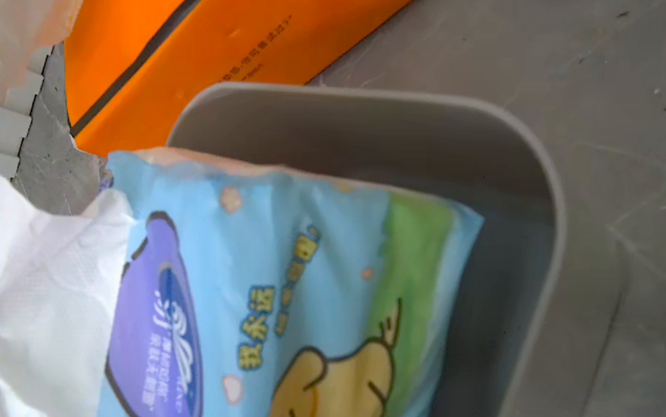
[request] what is distance of the surface at <86, 130> to the camera
[centimetres] Number only.
[reply] 21.9
[request] Would the surface at <333, 248> be more than 20 centimetres from the camera in this shot?
[reply] no
[request] Tell me the distance between the camera and the surface at <404, 262>. [centimetres] Number only.
[reply] 10.1
[request] What's the range from the camera to the surface at <203, 196> in centimetres? Number only.
[reply] 8.1
[request] Give me the depth of the surface at <352, 2>. [centimetres] Number only.
[reply] 20.8
[request] please estimate depth for the surface at <308, 32>
[centimetres] Number only.
[reply] 21.3
[request] how far apart the surface at <352, 2> and the surface at <404, 262>
[centimetres] Number only.
[reply] 13.5
[request] What's the z-distance of the surface at <578, 94> from the camera in centimetres? Number only.
[reply] 18.4
